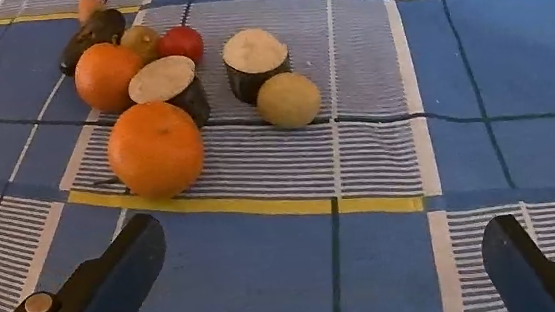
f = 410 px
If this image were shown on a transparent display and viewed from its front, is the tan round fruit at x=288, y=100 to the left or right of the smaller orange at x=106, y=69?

right

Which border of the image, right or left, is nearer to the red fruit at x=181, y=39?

left

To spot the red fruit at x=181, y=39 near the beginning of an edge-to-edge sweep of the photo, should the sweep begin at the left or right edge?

left

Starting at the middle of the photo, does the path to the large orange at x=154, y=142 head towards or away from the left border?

towards

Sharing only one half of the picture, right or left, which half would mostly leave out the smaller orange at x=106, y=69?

right

